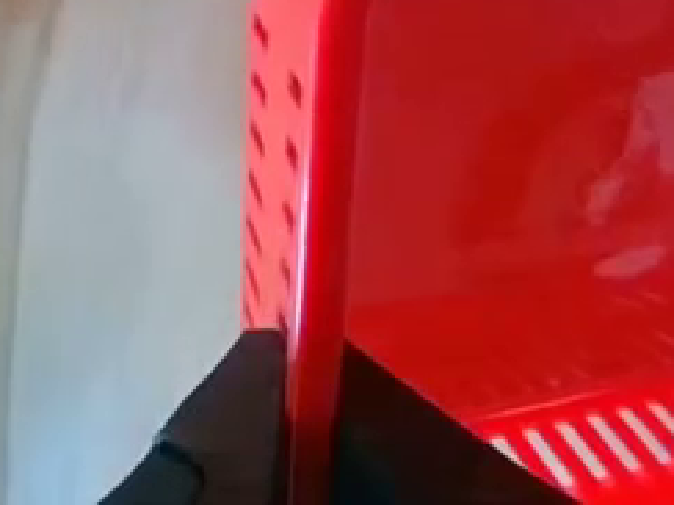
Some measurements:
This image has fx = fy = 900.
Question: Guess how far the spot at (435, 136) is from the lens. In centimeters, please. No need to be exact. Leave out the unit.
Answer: 18

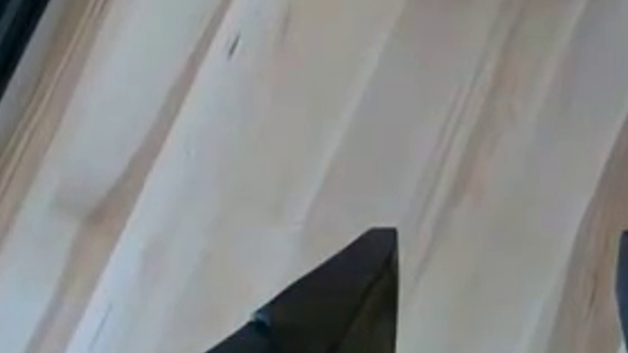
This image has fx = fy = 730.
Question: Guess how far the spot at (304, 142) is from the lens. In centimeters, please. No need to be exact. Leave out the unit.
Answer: 41

